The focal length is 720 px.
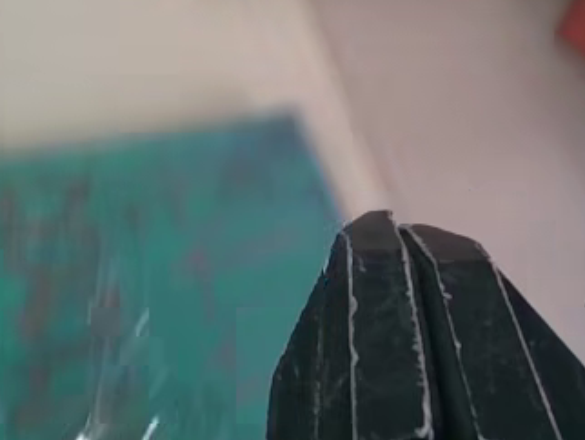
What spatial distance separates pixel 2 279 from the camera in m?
0.25

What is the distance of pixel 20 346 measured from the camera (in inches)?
9.56

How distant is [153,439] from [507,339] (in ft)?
0.64

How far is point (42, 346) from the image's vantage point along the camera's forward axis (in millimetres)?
245

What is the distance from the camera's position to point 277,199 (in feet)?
0.99

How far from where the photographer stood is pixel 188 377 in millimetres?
254

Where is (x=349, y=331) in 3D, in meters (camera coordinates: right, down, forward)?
(0.005, 0.010, 0.069)

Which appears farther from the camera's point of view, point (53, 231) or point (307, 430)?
point (53, 231)

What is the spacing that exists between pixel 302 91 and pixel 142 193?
11.0cm

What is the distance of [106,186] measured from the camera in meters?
0.28

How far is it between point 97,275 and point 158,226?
0.03m

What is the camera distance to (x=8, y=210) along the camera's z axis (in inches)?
10.33

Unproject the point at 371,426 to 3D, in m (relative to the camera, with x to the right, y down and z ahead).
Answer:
(0.007, 0.017, 0.060)

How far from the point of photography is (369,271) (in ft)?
0.25

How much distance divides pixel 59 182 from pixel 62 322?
0.06 meters

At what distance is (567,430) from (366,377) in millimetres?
18

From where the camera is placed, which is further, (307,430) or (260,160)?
(260,160)

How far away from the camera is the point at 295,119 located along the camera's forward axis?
33.0 centimetres

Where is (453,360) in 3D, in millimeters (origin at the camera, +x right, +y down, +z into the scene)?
(15, 13, 66)

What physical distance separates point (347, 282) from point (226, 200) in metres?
0.22
